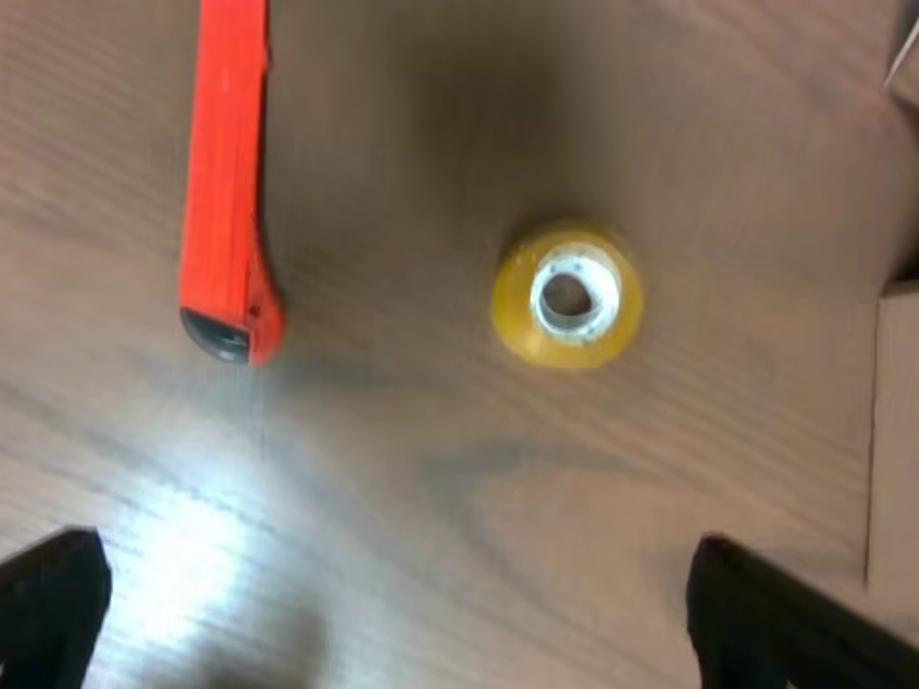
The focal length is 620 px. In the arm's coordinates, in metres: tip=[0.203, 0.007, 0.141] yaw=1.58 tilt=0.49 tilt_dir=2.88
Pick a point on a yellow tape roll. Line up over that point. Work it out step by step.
Yellow tape roll: at (567, 289)
Spot straight below the gripper: (335, 436)
Gap right in the picture ≈ 0.097 m
Gap up in the picture ≈ 0.060 m
Picture right, in the arm's axes = (cos(yaw), sin(yaw)) = (cos(1.58), sin(1.58)) = (-0.009, 1.000)
Picture up, in the arm's axes = (-sin(yaw), cos(yaw)) = (-1.000, -0.009)
Move = gap right · picture right + gap up · picture up = 0.097 · (-0.009, 1.000) + 0.060 · (-1.000, -0.009) = (-0.061, 0.096) m
New position = tip + move = (0.203, 0.007) + (-0.061, 0.096) = (0.142, 0.103) m
Distance to move = √((-0.061)² + 0.096²) = 0.114 m
Lined up to begin with (within 0.02 m)? 0.114 ≥ 0.02, so no
